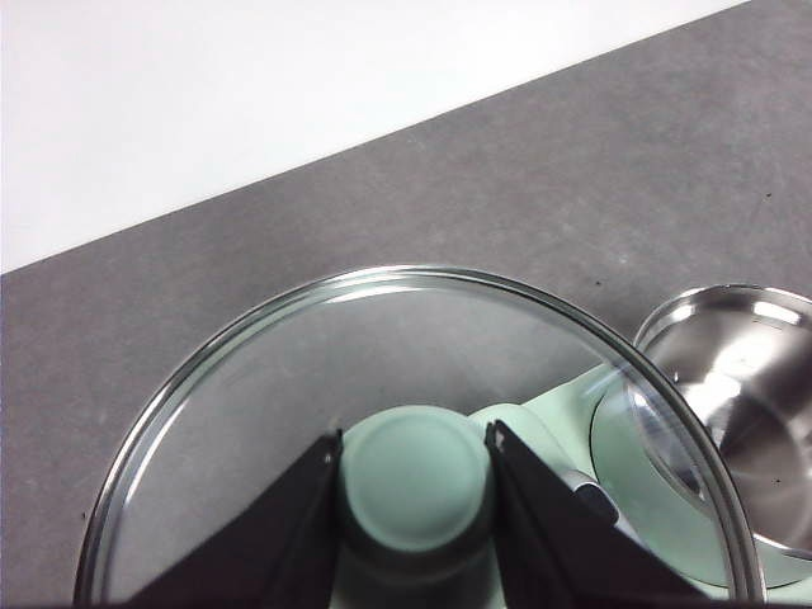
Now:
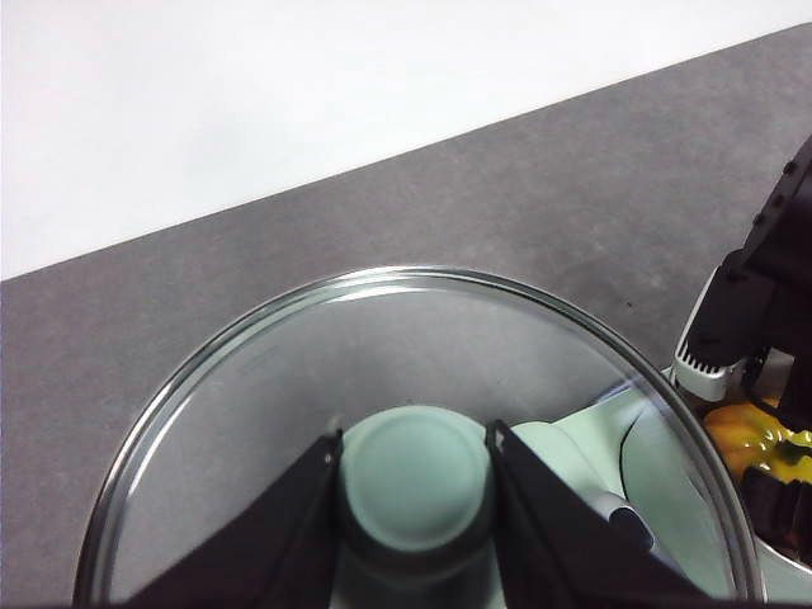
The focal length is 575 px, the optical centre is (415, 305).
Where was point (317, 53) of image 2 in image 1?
[273, 42]
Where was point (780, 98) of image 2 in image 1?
[744, 70]
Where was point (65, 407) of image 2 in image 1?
[32, 414]
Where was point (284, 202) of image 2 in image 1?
[250, 195]
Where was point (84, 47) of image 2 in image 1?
[30, 46]
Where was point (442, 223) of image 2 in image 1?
[410, 211]
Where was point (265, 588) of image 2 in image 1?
on the gripper
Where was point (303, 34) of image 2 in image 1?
[257, 23]
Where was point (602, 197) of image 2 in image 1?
[569, 177]
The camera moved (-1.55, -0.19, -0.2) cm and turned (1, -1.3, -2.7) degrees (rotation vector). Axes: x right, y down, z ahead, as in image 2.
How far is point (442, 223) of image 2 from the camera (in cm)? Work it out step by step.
Same point in image 1: (410, 211)
Lens distortion: small
With the camera's turn undone = (410, 211) rotated by (-1, 1.3, 2.7) degrees = (427, 221)
Disparity in x = 427 - 442 = -15 px
Pixels from centre = 427 - 415 = 12 px
Depth = (focal length * move right - pixels from centre * move ahead) / disparity = (575 * (-1.55) - 12 * (-0.2)) / (-15) = (-891.25 - (-2.4)) / (-15) = -888.85 / (-15) = 59.3 cm
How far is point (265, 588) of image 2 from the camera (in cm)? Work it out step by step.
Same point in image 1: it moves with the camera, so can't triangulate
Estimated depth ≈ 7.3 cm
